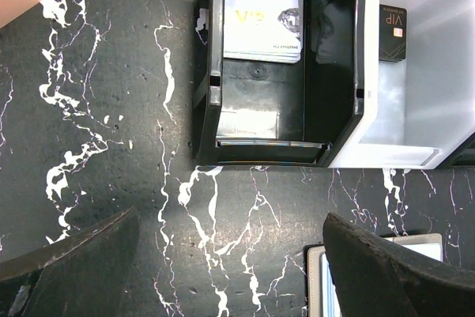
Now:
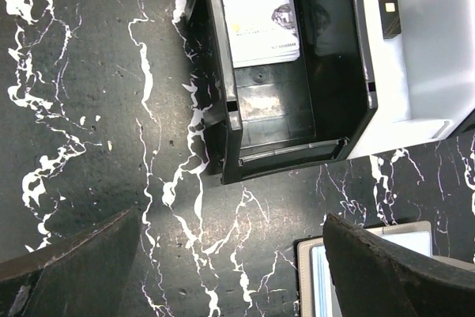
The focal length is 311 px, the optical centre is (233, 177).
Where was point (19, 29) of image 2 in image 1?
[53, 32]
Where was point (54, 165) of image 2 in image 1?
[77, 161]
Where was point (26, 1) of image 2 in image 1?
[61, 6]
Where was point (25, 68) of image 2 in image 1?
[56, 68]
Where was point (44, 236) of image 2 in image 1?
[64, 229]
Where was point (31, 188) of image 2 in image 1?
[54, 182]
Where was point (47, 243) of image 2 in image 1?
[66, 235]
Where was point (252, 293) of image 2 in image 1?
[261, 296]
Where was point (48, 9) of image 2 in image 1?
[81, 13]
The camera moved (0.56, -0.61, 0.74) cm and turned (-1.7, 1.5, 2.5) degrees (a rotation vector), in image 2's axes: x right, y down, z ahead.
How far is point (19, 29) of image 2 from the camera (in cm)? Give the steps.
Match in image 1: (53, 32)
Lens distortion: small
Without the rotation = (53, 32) rotated by (1.7, -1.5, -2.5) degrees = (33, 27)
Disparity in x = 33 − 19 = 14 px
Pixels from centre = 33 − 233 = -200 px
Depth = (focal length × move right − pixels from centre × move ahead) ÷ disparity = (311 × 0.56 − (-200) × 0.74) ÷ 14 = (174.16 − (-148)) ÷ 14 = 322.16 ÷ 14 = 23.0 cm
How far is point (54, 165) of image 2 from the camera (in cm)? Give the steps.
Match in image 1: (77, 161)
Lens distortion: small
Without the rotation = (77, 161) rotated by (1.7, -1.5, -2.5) degrees = (66, 159)
Disparity in x = 66 − 54 = 12 px
Pixels from centre = 66 − 233 = -167 px
Depth = (focal length × move right − pixels from centre × move ahead) ÷ disparity = (311 × 0.56 − (-167) × 0.74) ÷ 12 = (174.16 − (-123.58)) ÷ 12 = 297.74 ÷ 12 = 24.8 cm
